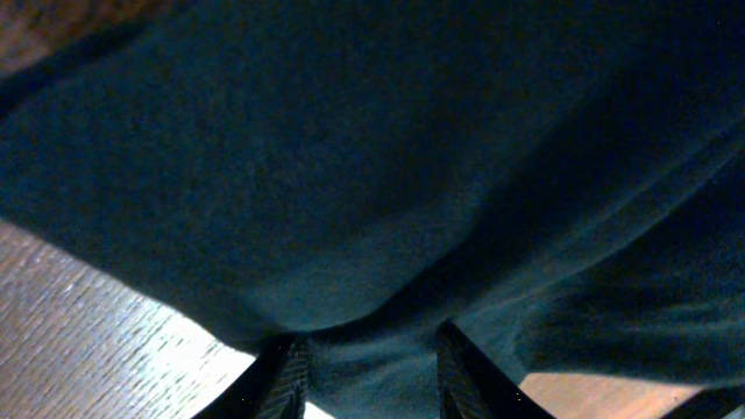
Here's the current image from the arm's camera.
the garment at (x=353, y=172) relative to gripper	left 0.3 centimeters, up 4.5 centimeters, forward 0.2 centimeters
